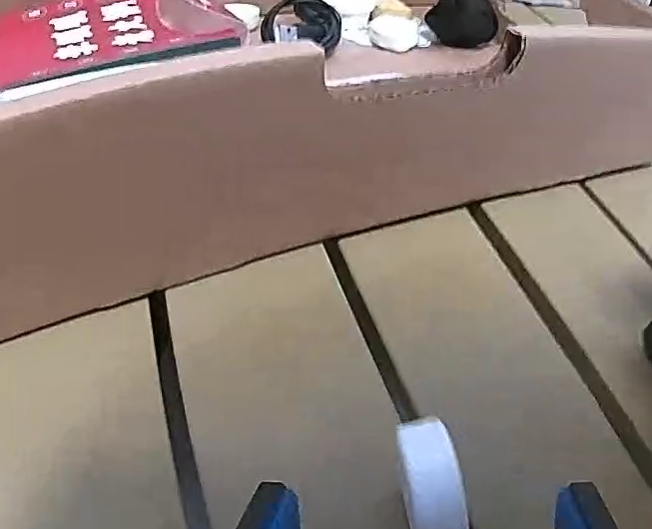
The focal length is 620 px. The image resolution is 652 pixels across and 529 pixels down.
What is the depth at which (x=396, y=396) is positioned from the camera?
0.514 feet

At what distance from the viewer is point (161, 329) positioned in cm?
17.2

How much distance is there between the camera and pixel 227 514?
129 mm

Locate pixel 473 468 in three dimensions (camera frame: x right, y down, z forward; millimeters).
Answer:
(36, 50, 141)

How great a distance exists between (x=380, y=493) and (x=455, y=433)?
27 mm

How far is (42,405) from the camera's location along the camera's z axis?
14.7cm

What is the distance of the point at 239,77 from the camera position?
14.1 cm

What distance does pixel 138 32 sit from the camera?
0.793 feet

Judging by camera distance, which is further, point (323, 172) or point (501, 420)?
point (323, 172)

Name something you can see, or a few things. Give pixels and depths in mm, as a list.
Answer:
- white cap [429, 489]: 114 mm
- bench [69, 462]: 136 mm

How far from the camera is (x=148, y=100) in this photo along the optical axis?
5.35 inches

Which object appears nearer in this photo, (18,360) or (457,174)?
(18,360)

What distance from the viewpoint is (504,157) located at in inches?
8.11

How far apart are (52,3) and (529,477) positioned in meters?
0.298

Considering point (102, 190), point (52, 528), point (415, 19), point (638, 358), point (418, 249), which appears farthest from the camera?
point (415, 19)

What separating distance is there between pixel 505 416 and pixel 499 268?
5.9 centimetres

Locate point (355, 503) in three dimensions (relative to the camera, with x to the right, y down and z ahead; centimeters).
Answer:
(0.6, 5.4, 13.3)
